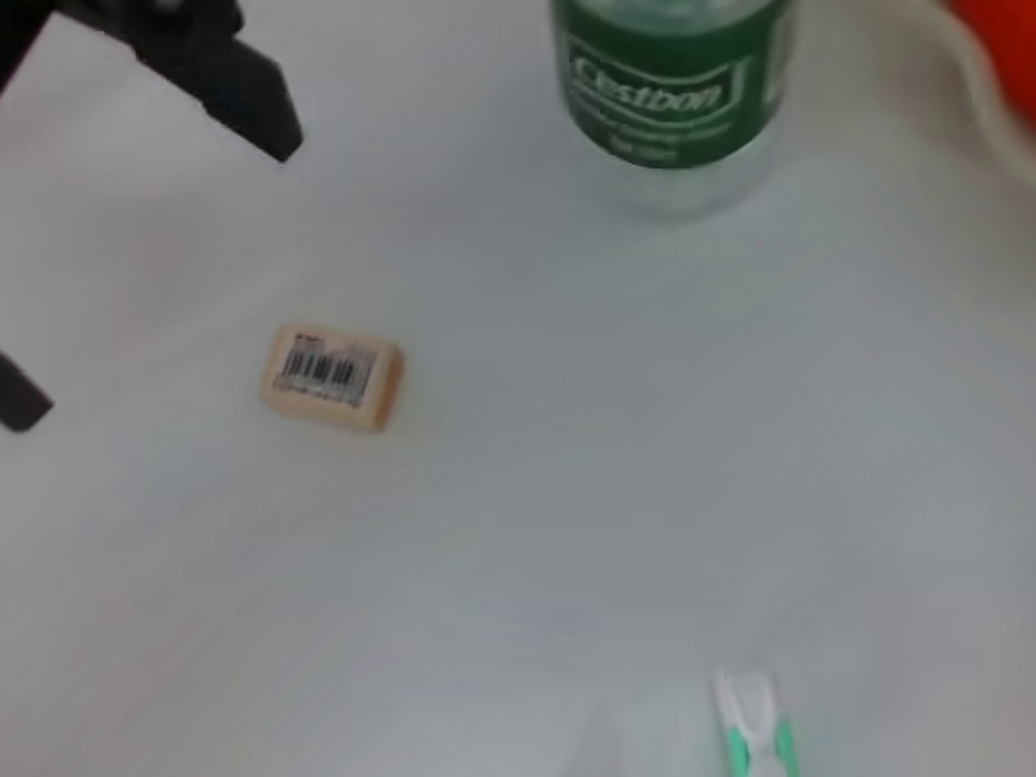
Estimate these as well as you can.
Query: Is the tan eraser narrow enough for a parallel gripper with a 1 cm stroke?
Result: No
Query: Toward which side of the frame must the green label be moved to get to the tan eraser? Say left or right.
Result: Left
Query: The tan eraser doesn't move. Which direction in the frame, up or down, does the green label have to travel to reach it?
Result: Down
